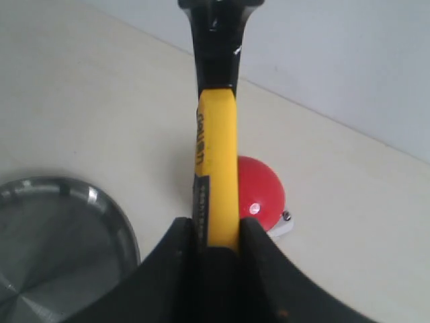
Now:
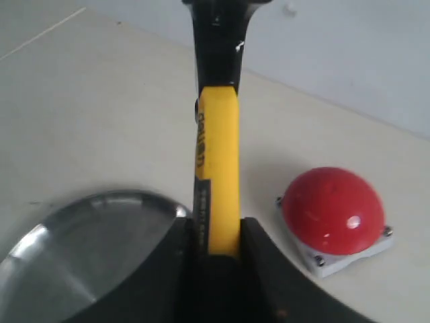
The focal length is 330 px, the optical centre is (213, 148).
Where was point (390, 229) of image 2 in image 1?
[288, 214]
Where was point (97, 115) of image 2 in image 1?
[22, 96]
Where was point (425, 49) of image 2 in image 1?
[332, 41]
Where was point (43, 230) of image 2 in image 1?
out of view
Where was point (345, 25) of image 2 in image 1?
[261, 13]
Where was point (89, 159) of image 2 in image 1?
[11, 144]
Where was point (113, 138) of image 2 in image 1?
[38, 122]
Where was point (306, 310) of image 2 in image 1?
on the gripper
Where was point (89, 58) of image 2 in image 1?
[17, 33]
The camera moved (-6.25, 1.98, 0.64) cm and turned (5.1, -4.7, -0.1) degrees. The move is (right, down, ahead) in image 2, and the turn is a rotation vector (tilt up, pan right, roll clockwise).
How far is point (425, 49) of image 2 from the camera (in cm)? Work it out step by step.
In image 1: (332, 41)
Lens distortion: small
Corrected for the turn = (332, 41) rotated by (-5.1, 4.7, 0.1) degrees = (360, 70)
Parallax in x = 360 - 425 = -65 px
Pixels from centre = 360 - 213 = 147 px
Depth = (focal length * move right - pixels from centre * move ahead) / parallax = (330 * (-6.25) - 147 * 0.64) / (-65) = (-2062.5 - 94.08) / (-65) = -2156.58 / (-65) = 33.2 cm
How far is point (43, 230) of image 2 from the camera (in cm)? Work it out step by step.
In image 1: out of view, so can't triangulate
Depth by eye ~ 39.4 cm
